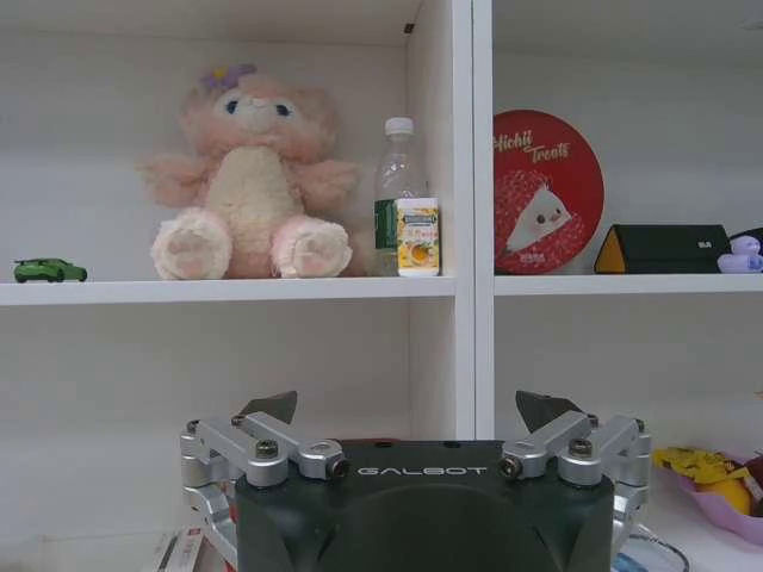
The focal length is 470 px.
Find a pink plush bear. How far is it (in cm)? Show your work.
Pixel: (253, 185)
Edges: (144, 174), (357, 169)
Span in pixels = √((357 - 144)² + (174 - 169)²) = 213 px
Actual span ≈ 23.7 cm
Distance from the camera = focal length · actual span / span in pixels = 470 · 23.7 / 213 = 52.3 cm
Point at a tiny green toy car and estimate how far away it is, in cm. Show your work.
Pixel: (38, 268)
Edges: (14, 271), (85, 269)
Span in pixels = √((85 - 14)² + (271 - 269)²) = 71 px
Actual span ≈ 6.7 cm
Distance from the camera = focal length · actual span / span in pixels = 470 · 6.7 / 71 = 44.4 cm
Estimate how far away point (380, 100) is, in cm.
65.5
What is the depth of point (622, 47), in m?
0.657
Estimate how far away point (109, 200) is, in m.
0.617
